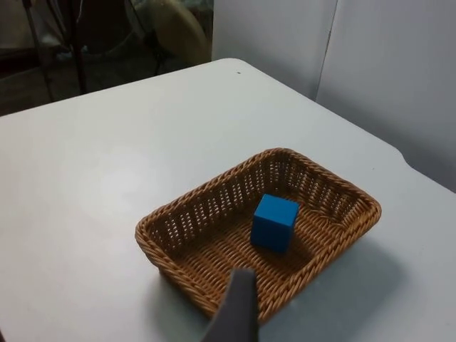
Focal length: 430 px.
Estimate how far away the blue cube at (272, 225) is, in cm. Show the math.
Physical size ≈ 7.1 cm
Edges: (266, 248), (280, 197)
Size in the image = √((280 - 266)² + (248 - 197)²) = 53 px
Distance = focal length · physical size / size in the image = 430 · 7.1 / 53 = 57.6 cm
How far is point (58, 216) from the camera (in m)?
0.619
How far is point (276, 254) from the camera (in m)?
0.586
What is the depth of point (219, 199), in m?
0.615
